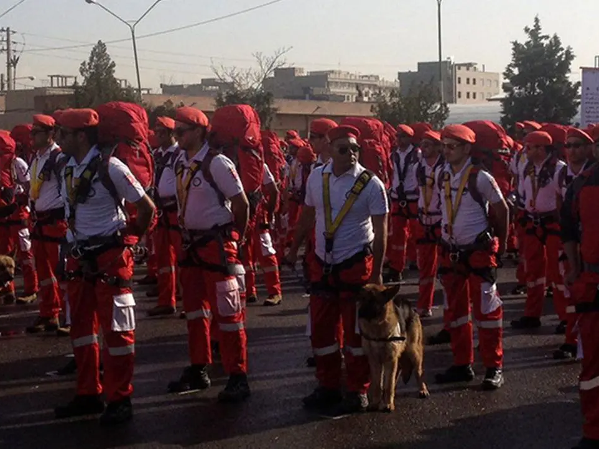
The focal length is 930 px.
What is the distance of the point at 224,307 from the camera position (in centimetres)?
788

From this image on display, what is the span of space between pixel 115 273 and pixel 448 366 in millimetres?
3803

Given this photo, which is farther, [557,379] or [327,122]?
[327,122]

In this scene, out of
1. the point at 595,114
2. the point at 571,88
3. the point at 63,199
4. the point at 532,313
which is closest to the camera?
the point at 63,199

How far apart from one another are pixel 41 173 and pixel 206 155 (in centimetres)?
290

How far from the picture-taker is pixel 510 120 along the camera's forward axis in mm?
51937

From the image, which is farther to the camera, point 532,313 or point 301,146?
point 301,146

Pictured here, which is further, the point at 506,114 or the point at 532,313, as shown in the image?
the point at 506,114

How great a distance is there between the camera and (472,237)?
8.36 meters

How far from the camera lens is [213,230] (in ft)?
26.1

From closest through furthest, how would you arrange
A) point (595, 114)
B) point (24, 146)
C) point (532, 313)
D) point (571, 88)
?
point (532, 313) < point (24, 146) < point (595, 114) < point (571, 88)

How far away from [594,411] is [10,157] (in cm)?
989

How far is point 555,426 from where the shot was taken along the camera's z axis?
24.1 feet

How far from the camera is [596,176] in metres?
6.31

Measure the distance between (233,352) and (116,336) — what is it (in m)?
1.14

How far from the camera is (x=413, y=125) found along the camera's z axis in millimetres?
15748

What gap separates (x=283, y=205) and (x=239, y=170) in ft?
29.1

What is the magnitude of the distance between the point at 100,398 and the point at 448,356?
379 centimetres

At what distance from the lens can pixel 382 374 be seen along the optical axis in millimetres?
7543

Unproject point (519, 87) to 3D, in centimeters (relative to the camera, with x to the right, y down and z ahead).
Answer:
(1256, -783, 5248)

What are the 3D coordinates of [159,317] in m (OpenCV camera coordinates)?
(-1.83, 1.21, 12.13)

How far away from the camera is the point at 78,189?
7301 millimetres

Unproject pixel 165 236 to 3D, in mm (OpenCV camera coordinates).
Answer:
(-1702, 147, 11841)
